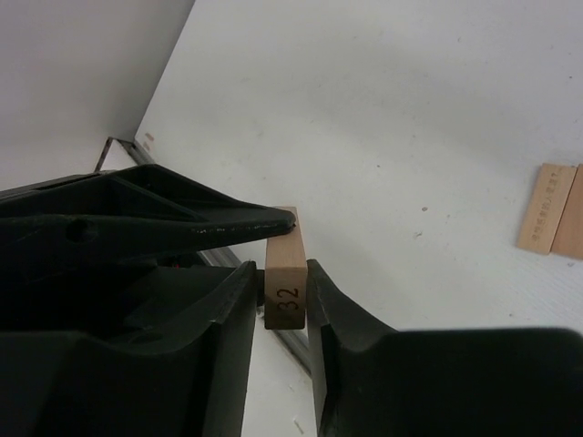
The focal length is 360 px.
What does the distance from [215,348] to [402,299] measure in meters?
0.331

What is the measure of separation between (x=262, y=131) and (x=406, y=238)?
249 millimetres

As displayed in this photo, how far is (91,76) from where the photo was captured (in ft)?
2.137

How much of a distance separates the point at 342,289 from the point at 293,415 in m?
0.171

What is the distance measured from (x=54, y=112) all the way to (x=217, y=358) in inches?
29.15

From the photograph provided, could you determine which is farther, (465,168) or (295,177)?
(295,177)

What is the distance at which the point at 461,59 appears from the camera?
1.163 ft

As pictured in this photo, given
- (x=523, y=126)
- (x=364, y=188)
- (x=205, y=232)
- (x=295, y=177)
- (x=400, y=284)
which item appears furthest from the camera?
(x=295, y=177)

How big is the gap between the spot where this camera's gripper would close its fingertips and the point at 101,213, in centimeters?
7.9

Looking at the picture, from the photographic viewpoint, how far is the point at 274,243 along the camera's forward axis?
143 mm

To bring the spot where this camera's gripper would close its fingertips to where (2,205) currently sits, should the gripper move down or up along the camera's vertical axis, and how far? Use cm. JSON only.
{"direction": "up", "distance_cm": 2.4}

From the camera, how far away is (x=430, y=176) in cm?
36.6

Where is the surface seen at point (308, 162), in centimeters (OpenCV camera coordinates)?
(1.9, -7.4, 45.4)

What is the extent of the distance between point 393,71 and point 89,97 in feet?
1.864

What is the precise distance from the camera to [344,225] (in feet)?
1.374

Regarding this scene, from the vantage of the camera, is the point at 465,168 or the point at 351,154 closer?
the point at 465,168

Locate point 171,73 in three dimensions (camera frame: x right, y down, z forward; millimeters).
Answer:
(-216, -263, 635)

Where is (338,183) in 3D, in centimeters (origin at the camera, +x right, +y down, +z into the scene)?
(5.3, -4.4, 42.7)

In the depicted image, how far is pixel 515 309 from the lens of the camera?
0.315 metres

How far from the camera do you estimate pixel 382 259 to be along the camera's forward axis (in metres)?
0.390

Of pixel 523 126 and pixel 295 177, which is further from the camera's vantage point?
pixel 295 177

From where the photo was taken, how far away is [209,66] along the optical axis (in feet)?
1.889

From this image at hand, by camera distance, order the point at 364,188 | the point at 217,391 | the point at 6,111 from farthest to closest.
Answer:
the point at 6,111, the point at 364,188, the point at 217,391

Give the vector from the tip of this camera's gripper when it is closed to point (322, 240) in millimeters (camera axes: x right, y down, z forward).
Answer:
(40, 5, 286)

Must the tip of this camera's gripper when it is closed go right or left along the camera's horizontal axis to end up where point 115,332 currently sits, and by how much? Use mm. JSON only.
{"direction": "left", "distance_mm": 60}

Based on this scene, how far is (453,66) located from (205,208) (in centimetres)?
31.8

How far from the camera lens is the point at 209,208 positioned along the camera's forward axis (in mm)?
162
